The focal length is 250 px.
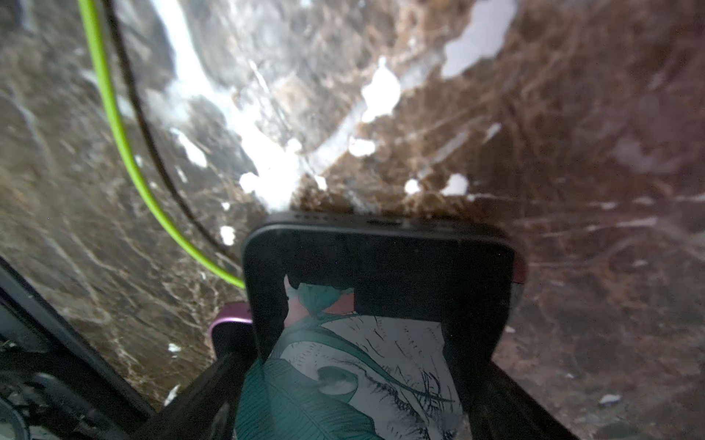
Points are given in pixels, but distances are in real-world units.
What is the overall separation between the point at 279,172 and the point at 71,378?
0.165 metres

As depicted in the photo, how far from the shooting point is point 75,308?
103 mm

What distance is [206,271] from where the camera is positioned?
0.085m

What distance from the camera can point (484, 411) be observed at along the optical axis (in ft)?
0.258

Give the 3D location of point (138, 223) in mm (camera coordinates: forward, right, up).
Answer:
(77, -65, 1)

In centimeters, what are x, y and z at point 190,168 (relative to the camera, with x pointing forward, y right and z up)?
(6.6, -4.2, 1.4)

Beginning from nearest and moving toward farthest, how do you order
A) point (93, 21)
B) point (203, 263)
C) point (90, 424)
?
point (93, 21) < point (203, 263) < point (90, 424)

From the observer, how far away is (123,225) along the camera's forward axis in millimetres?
78

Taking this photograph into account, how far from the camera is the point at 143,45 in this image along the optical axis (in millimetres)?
52

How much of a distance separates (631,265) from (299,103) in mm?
97

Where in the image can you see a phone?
(377, 259)

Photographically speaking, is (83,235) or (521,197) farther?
(83,235)

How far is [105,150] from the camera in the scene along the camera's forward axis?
0.065 m

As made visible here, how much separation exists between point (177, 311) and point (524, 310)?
12.6 centimetres

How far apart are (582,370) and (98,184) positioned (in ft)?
0.567

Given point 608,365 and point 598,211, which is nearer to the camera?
point 598,211

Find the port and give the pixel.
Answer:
(380, 222)

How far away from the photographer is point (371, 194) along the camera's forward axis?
0.212ft

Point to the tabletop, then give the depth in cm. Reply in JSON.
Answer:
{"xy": [571, 153], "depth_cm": 5.5}

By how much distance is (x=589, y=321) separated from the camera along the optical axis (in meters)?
0.080
